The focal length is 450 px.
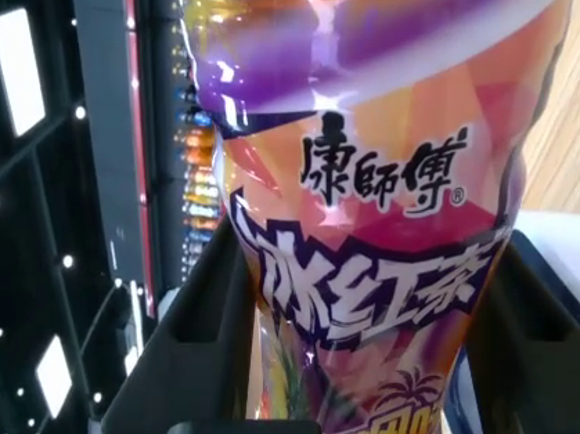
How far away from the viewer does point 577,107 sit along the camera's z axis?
0.779ft

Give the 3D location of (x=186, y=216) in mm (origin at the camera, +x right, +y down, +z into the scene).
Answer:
(-519, -1, 2329)

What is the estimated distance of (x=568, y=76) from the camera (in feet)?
0.816

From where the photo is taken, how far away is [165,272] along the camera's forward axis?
253.6cm

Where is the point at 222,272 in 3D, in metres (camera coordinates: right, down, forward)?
(-0.014, 0.012, 0.098)

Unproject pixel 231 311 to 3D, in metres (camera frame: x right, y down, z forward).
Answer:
(-0.011, 0.018, 0.087)

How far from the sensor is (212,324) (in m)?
0.087

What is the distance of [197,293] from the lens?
92 millimetres

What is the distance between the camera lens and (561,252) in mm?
129

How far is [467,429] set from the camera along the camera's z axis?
0.177 m

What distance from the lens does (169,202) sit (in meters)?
2.264

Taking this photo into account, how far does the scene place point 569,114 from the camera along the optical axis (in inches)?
9.66
